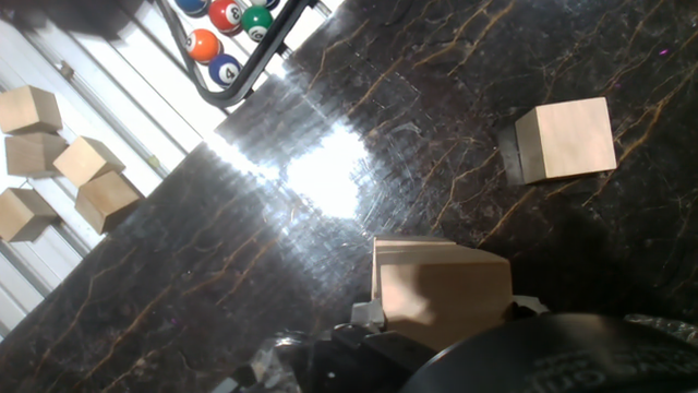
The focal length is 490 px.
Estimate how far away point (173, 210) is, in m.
0.395
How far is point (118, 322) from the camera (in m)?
0.392
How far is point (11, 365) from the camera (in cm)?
39.3
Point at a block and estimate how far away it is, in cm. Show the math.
Location: (563, 130)
Edge pixels: (559, 102), (571, 174)
Apparent size = √((571 − 559)² + (174 − 102)²) = 73 px
Real size ≈ 5.1 cm
Depth = focal length × real size ÷ apparent size = 490 × 5.1 ÷ 73 = 34.2 cm
